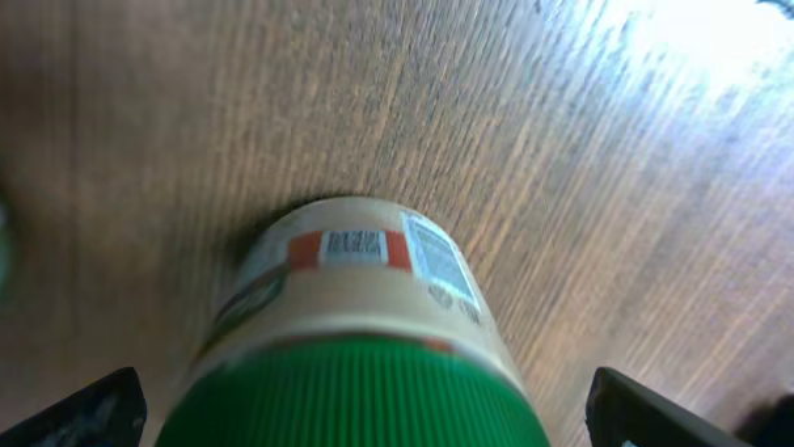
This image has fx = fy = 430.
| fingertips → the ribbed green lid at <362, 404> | 4.7 cm |
